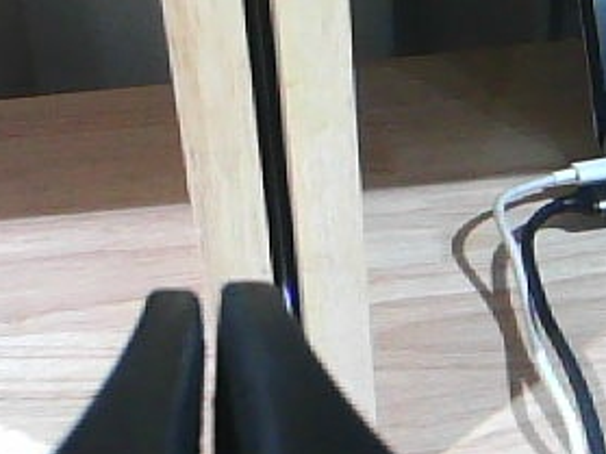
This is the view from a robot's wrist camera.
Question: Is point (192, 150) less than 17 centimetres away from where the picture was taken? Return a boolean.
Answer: false

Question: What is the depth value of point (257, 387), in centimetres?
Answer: 9.5 centimetres.

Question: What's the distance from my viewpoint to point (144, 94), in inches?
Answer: Point (144, 94) sits about 22.5 inches away.

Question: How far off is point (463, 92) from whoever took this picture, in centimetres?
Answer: Somewhere near 53.6 centimetres.

